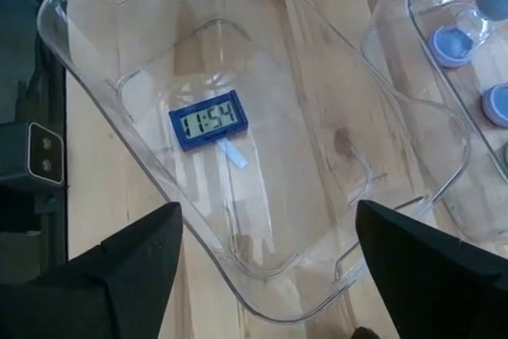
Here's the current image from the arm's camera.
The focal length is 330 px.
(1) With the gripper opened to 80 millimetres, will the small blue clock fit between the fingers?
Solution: Yes.
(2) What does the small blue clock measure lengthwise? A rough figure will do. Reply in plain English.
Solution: That's around 62 millimetres.
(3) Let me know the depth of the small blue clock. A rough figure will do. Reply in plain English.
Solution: 286 millimetres or so.
